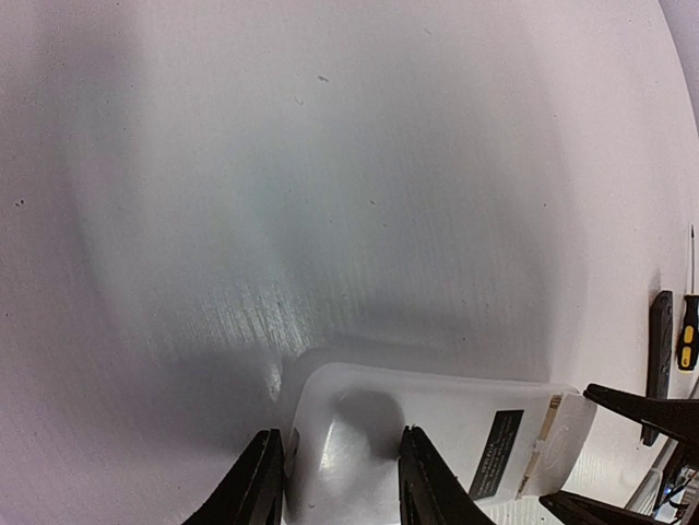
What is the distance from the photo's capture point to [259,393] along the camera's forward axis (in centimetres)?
9.5

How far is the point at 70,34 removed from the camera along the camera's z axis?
0.229 feet

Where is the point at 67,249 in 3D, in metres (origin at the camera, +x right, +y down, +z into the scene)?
(-0.066, -0.001, 0.074)

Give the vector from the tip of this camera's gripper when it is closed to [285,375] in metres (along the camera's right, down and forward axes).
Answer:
(-0.014, -0.020, 0.005)

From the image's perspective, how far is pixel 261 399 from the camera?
3.76 inches

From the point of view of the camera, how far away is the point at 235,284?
0.092 m

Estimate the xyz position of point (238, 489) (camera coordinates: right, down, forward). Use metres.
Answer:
(-0.020, 0.047, 0.064)

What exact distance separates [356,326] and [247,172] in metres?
0.053

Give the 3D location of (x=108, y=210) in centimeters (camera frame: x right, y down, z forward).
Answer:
(-5.6, -1.1, 7.8)

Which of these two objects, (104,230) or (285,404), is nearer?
(104,230)

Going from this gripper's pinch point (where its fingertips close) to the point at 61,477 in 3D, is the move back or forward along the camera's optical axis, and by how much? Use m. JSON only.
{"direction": "back", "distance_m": 0.023}

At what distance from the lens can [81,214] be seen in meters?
0.075

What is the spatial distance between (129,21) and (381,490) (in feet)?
0.489

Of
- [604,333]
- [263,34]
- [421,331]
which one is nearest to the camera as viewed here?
[263,34]

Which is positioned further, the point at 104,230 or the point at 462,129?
the point at 462,129

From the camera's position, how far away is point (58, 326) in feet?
0.239

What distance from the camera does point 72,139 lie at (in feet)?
0.240

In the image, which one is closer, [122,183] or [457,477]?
[122,183]

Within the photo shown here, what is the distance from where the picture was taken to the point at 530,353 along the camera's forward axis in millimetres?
144

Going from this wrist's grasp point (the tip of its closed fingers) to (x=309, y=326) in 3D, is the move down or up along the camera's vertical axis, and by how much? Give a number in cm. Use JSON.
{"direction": "up", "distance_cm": 3.3}

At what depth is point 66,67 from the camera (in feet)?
0.231

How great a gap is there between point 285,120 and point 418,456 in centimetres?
9.2

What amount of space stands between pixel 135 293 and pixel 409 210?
0.082 metres

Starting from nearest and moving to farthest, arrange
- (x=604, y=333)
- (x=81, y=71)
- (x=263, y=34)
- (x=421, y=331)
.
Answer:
(x=81, y=71)
(x=263, y=34)
(x=421, y=331)
(x=604, y=333)

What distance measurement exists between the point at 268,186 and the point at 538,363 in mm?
139

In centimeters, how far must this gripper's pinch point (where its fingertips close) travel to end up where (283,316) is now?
4.0

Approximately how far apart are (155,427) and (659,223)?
0.348m
